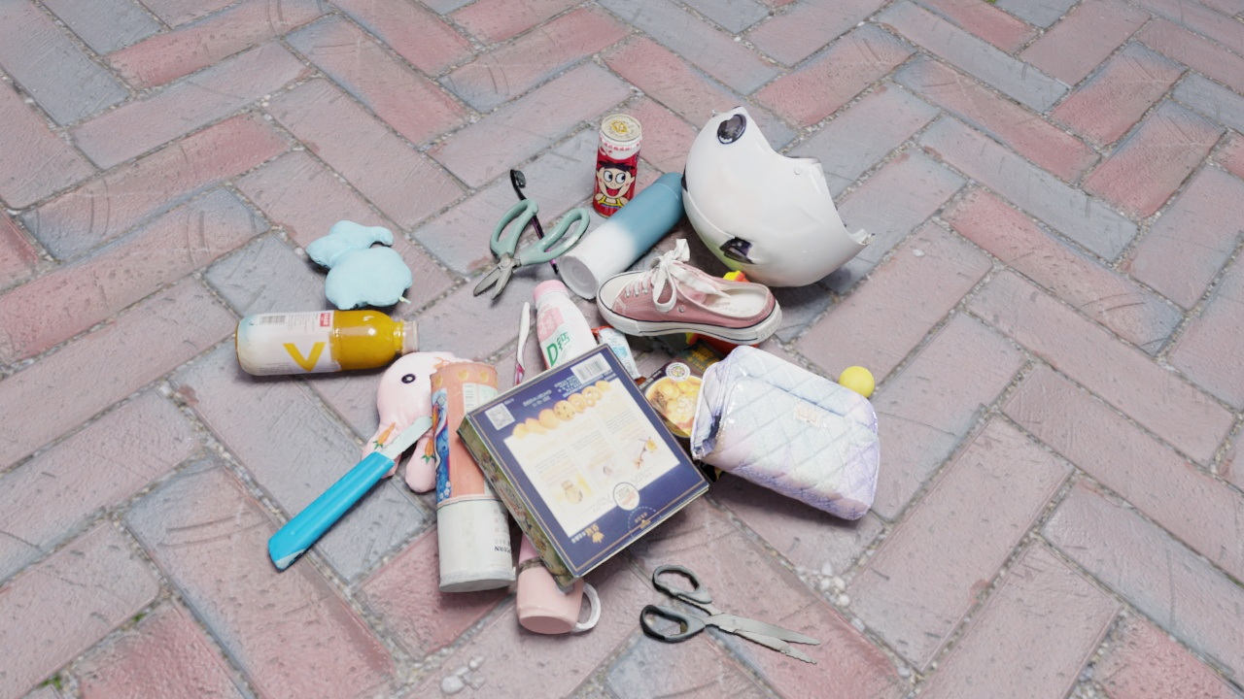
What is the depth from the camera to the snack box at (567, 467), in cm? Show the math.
Opposite edges: (529, 379), (639, 539)
True span across the view ≈ 18.6 cm
Apparent span = √((639 − 529)² + (539 − 379)²) = 194 px
Focal length ≈ 890 px
Depth = focal length × true span ÷ apparent span = 890 × 18.6 ÷ 194 = 85.3 cm
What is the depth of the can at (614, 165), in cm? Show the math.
Opposite edges: (619, 112), (609, 216)
True span across the view ≈ 13.3 cm
Apparent span = √((619 − 609)² + (216 − 112)²) = 104 px
Depth = focal length × true span ÷ apparent span = 890 × 13.3 ÷ 104 = 113.8 cm
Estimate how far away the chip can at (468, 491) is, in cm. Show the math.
Opposite edges: (462, 361), (476, 591)
True span across the view ≈ 22.5 cm
Apparent span = √((476 − 462)² + (591 − 361)²) = 230 px
Depth = focal length × true span ÷ apparent span = 890 × 22.5 ÷ 230 = 87.1 cm
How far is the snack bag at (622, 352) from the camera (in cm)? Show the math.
Opposite edges: (593, 328), (645, 381)
True span across the view ≈ 8.5 cm
Apparent span = √((645 − 593)² + (381 − 328)²) = 74 px
Depth = focal length × true span ÷ apparent span = 890 × 8.5 ÷ 74 = 102.2 cm
